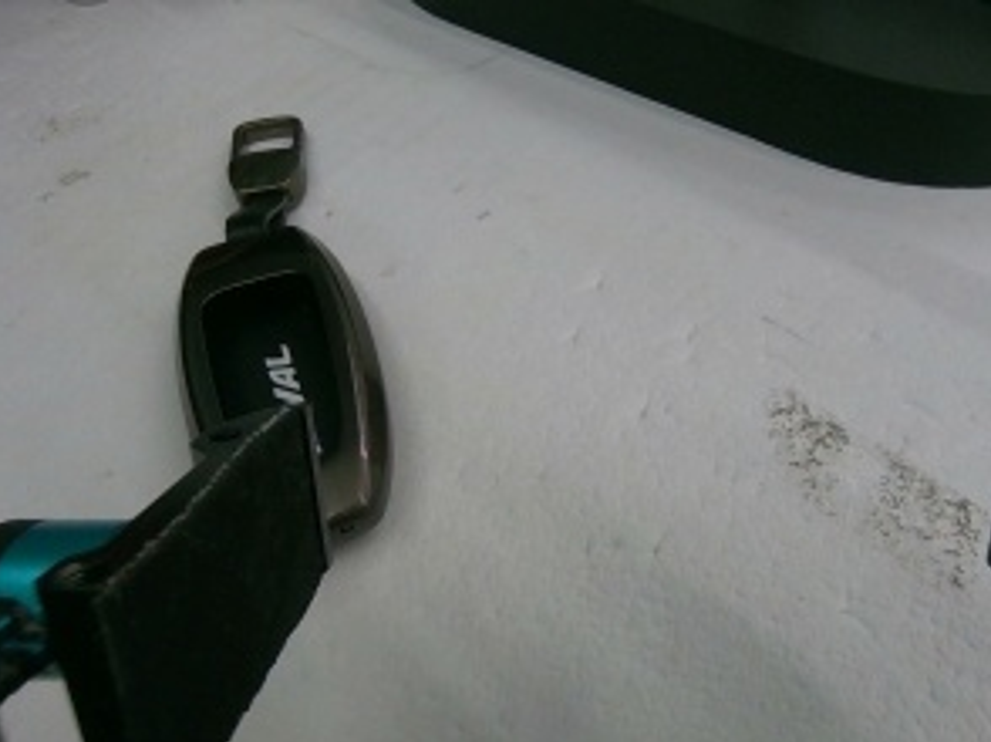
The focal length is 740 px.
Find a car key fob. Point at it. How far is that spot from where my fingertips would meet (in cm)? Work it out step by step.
Where the fingertips would meet: pixel (637, 446), depth ≈ 11.2 cm
Car key fob: pixel (274, 335), depth ≈ 16.9 cm
Ahead = object depth − fingertip depth = 16.9 − 11.2 = 5.7 cm
Right of the fingertips ≈ -7.9 cm
Down from the fingertips ≈ -2.2 cm
Straight-line distance = √(ahead² + right² + down²) = √(5.7² + (-7.9)² + (-2.2)²) = 10.0 cm
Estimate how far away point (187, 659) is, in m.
0.06
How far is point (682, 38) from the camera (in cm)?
22.0
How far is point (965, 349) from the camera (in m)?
0.18
